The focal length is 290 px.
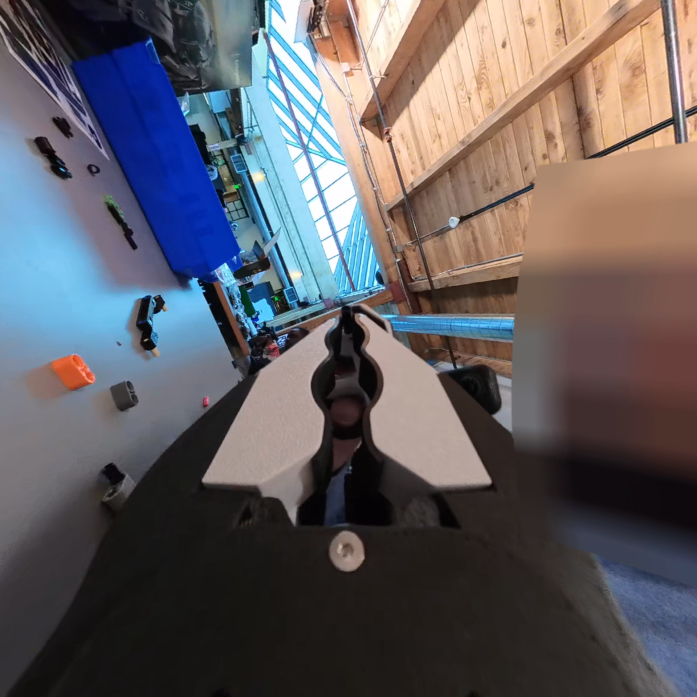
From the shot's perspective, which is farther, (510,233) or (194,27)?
(510,233)

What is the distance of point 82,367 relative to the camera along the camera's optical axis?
13.2cm

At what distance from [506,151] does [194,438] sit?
3562mm

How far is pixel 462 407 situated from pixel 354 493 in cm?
18.1

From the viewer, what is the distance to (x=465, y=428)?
0.076m

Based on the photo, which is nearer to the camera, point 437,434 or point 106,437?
point 437,434

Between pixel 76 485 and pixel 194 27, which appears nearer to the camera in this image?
pixel 76 485

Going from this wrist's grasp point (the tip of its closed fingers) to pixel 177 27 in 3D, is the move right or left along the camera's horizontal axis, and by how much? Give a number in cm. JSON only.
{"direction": "left", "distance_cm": 25.4}

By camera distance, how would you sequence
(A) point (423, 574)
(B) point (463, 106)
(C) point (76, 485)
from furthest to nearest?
1. (B) point (463, 106)
2. (C) point (76, 485)
3. (A) point (423, 574)

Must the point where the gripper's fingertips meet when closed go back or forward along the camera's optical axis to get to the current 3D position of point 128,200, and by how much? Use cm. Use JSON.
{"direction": "forward", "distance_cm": 21.5}

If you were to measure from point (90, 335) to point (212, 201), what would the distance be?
344mm

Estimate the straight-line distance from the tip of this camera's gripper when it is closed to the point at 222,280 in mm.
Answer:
408

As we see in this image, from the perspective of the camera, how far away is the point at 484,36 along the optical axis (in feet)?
8.168

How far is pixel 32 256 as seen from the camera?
0.470 feet

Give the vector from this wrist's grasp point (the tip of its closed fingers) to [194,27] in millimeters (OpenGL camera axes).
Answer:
(-234, 472, -293)

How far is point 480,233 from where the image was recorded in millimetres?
3359

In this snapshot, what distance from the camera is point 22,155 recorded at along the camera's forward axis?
0.570ft

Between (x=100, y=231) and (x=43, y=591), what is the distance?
9.87 inches

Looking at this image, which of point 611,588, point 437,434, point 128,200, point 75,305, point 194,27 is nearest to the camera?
point 437,434

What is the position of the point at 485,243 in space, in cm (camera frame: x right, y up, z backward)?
(156.6, 119.4, -333.3)

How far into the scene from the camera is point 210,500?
61 millimetres

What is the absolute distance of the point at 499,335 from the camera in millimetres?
2487

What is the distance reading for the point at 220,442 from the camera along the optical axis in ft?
0.238

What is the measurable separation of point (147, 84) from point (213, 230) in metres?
0.188

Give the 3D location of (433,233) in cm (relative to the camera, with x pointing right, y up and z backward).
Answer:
(115.4, 155.9, -398.2)

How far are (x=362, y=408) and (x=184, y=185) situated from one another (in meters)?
0.424

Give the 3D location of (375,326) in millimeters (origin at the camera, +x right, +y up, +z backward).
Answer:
(11, 9, -120)
